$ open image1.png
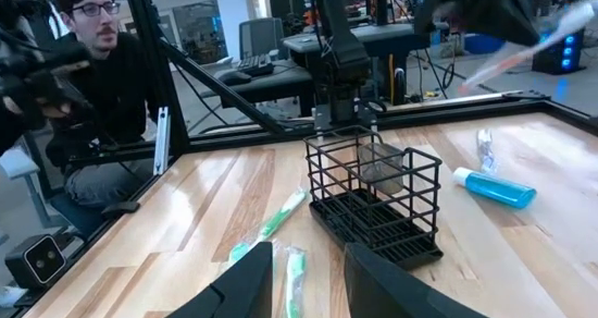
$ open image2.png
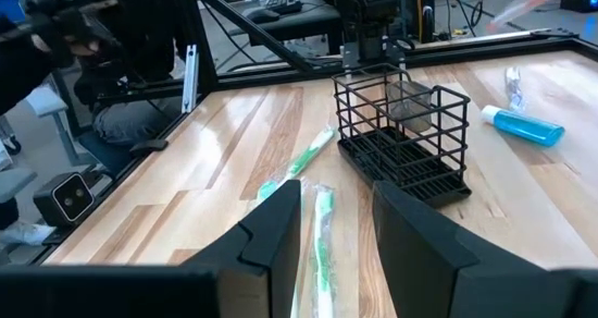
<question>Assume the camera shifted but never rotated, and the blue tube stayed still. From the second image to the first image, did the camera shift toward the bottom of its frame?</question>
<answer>no</answer>
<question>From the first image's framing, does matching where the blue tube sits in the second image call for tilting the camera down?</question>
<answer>yes</answer>
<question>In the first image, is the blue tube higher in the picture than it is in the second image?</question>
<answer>no</answer>
